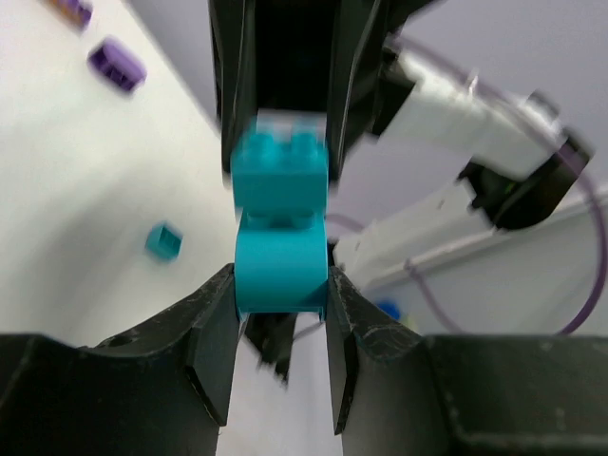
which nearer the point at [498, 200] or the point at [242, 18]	the point at [242, 18]
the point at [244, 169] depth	12 cm
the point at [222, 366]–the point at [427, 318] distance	101 cm
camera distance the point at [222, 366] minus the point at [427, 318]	-92 cm
